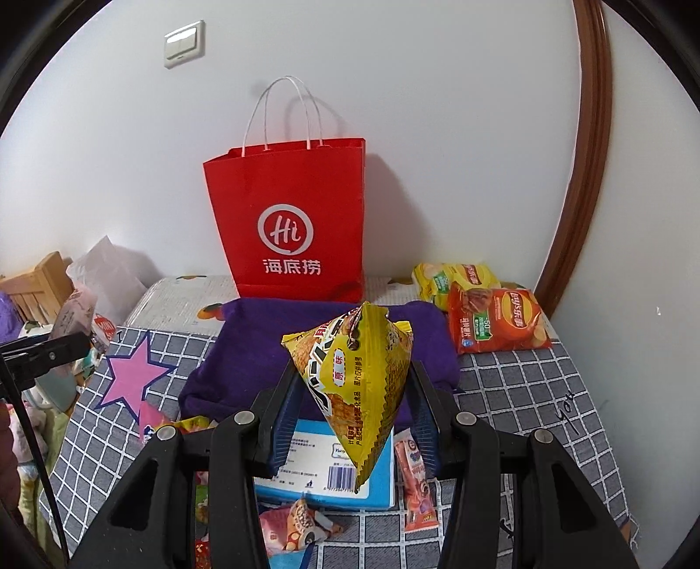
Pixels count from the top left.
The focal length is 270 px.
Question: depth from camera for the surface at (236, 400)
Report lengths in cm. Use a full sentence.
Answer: From where the picture was taken, the surface at (236, 400) is about 31.9 cm away.

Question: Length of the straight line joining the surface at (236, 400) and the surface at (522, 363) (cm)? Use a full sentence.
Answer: A straight line from the surface at (236, 400) to the surface at (522, 363) would be 43.2 cm long.

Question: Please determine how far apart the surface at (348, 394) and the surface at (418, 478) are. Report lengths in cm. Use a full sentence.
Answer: As the crow flies, the surface at (348, 394) to the surface at (418, 478) is 21.2 cm.

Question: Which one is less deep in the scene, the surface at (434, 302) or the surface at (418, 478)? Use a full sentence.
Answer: Between the surface at (434, 302) and the surface at (418, 478), the one that comes first in depth is the surface at (418, 478).

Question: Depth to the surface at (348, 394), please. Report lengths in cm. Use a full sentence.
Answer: Along the camera's viewing axis, the surface at (348, 394) is 8.7 cm out.

